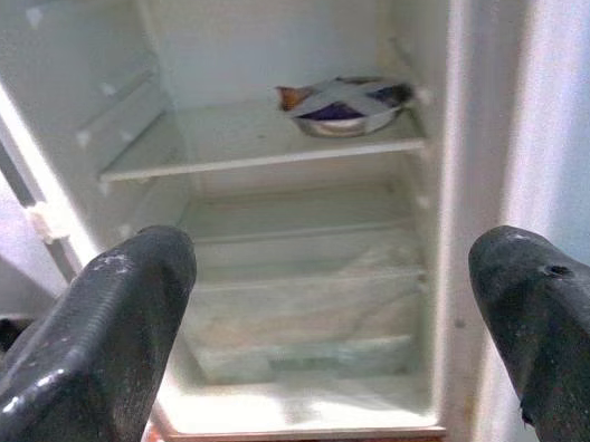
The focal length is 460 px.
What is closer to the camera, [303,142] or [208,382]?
[303,142]

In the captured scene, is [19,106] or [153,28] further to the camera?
[153,28]

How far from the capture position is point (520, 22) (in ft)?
0.942

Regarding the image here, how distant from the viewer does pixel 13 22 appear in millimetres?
423

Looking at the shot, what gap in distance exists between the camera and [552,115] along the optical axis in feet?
0.829

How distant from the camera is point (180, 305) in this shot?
95 millimetres

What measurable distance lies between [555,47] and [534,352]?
21.3cm

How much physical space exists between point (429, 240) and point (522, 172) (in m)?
0.259

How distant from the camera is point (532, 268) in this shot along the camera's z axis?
0.078 metres

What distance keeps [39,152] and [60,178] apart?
3.4 centimetres

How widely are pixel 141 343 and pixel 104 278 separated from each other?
0.012 meters

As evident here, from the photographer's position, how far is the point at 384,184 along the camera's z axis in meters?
0.778

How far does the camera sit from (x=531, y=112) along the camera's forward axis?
250 mm

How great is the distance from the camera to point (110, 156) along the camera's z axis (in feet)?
1.822

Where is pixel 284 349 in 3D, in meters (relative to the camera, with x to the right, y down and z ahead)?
(-0.016, 0.198, 0.695)

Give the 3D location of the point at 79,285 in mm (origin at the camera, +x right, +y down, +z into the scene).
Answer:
(-33, 10, 70)

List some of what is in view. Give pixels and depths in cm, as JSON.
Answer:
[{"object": "foil-wrapped dish", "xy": [343, 104], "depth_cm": 52.4}, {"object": "crisper drawer", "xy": [303, 306], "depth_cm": 63.8}]

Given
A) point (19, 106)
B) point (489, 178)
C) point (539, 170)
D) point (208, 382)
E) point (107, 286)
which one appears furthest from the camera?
point (208, 382)
